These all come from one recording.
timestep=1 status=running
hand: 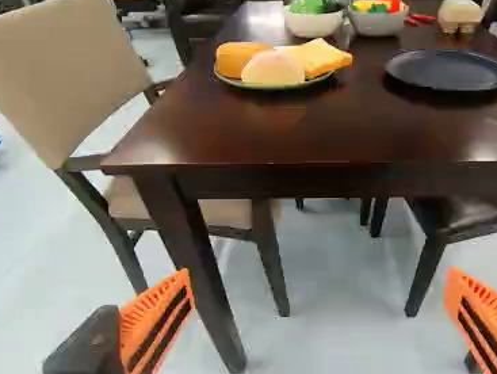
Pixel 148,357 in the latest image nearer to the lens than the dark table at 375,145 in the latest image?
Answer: Yes
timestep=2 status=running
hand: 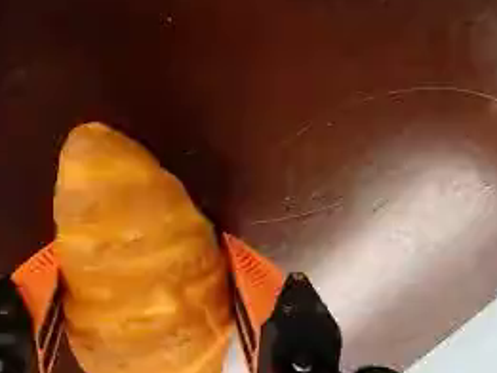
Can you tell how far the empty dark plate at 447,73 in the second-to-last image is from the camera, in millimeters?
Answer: 622 millimetres
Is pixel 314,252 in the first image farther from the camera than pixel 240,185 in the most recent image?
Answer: Yes
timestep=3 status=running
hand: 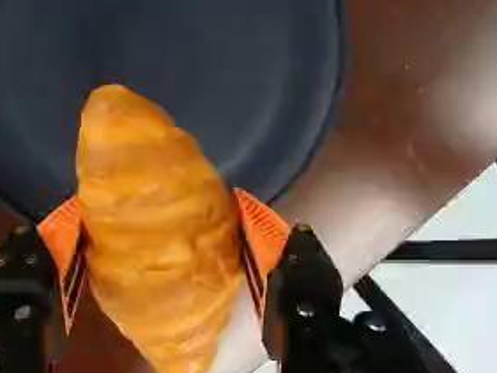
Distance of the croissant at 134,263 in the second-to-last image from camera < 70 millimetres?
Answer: No
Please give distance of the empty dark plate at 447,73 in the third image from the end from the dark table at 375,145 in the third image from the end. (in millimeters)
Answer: 343 millimetres
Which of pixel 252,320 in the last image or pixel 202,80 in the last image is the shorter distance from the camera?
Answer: Pixel 202,80 in the last image
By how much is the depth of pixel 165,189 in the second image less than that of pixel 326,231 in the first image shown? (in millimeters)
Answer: 1116 millimetres
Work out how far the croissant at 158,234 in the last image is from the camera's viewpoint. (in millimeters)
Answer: 152 millimetres
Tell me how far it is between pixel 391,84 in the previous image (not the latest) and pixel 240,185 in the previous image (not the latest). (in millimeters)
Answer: 68 millimetres
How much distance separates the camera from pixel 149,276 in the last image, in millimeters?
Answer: 155 millimetres
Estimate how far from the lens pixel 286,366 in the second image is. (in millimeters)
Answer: 129 millimetres
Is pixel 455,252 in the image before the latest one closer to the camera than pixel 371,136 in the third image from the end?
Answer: Yes
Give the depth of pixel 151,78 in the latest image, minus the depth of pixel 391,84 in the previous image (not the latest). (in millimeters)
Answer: 74 millimetres
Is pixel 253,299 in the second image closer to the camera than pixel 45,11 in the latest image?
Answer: Yes
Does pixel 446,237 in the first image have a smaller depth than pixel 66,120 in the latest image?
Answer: No
